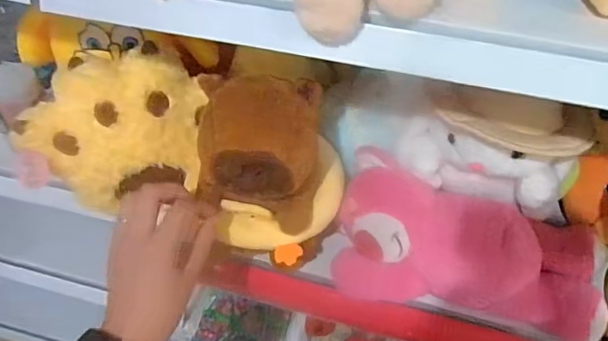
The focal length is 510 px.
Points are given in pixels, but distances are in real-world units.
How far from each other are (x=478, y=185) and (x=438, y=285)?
0.118 meters

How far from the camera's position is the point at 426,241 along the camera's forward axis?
508 millimetres

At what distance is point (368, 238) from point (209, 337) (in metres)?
0.444

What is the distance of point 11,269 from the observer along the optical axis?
1046 millimetres

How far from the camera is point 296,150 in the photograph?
0.444 meters

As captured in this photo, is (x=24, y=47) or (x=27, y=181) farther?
(x=24, y=47)

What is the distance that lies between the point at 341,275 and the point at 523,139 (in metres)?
0.219

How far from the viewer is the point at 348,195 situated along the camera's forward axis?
0.525 m

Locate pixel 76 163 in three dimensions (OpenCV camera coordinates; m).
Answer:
(-0.232, -0.007, 0.537)

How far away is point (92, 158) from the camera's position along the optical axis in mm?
536

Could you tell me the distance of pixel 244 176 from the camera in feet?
1.432

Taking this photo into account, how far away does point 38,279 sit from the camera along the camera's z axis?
3.559 feet

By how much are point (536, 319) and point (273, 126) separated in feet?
1.040

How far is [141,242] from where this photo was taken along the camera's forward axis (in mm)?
428

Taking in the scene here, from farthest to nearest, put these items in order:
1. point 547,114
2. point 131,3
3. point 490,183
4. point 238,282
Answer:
point 238,282, point 490,183, point 547,114, point 131,3

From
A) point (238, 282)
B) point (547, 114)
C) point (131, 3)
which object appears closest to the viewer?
point (131, 3)

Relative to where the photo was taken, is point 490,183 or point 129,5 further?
point 490,183

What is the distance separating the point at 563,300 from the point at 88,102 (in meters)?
0.511

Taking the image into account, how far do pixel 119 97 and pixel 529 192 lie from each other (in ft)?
1.393

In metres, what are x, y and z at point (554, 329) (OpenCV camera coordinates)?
(0.243, 0.154, 0.483)

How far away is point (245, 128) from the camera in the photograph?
17.00 inches

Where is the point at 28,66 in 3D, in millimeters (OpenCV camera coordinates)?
(-329, -124, 634)
